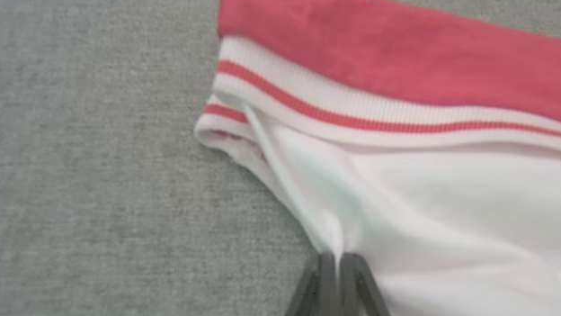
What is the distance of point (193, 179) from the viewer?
0.110m

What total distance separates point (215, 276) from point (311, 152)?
38 millimetres

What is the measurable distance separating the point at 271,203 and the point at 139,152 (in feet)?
0.115

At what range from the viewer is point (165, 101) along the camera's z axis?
4.96 inches

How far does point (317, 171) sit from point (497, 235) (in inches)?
1.77

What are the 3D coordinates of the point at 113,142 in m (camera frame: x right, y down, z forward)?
(-0.041, -0.003, 0.116)

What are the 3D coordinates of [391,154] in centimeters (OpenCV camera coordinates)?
(2.8, -0.1, 11.2)

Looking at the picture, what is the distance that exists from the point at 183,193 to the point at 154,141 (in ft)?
0.058

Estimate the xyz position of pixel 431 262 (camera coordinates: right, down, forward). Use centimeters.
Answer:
(3.3, 2.3, 9.2)

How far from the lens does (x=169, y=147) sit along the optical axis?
116mm

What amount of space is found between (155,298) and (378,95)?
0.075 m

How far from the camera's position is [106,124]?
0.120m

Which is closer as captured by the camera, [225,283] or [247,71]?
[225,283]

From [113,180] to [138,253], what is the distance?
0.021 metres

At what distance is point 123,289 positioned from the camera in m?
0.092

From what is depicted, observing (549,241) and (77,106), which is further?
(77,106)

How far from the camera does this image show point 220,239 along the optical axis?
0.099 metres

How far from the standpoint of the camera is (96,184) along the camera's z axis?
10.8cm

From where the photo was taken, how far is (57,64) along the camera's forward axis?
135 mm

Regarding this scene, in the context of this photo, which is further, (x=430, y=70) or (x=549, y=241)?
(x=430, y=70)

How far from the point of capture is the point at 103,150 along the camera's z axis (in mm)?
115
